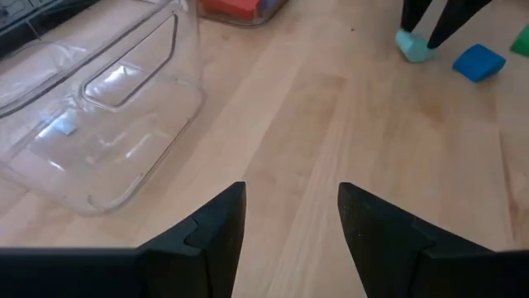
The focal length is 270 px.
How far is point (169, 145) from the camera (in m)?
0.221
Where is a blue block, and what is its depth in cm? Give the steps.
Location: (480, 63)
Opposite edges: (463, 53), (494, 73)
Apparent size = √((494 − 463)² + (73 − 53)²) = 37 px
Actual size ≈ 3.5 cm
Depth = focal length × actual size ÷ apparent size = 270 × 3.5 ÷ 37 = 25.5 cm
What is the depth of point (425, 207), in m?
0.189
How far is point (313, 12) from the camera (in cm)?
34.8
